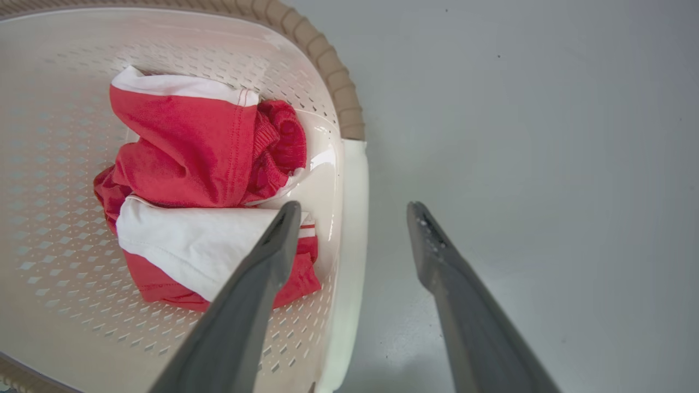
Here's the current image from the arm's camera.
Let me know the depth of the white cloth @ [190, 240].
237 mm

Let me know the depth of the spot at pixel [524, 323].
281 mm

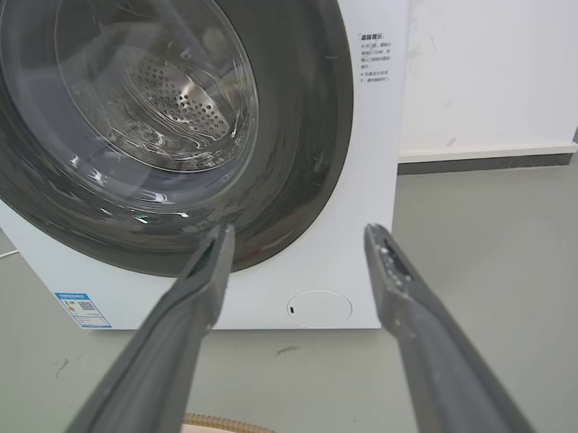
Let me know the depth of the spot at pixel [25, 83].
402 mm

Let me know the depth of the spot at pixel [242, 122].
418 mm

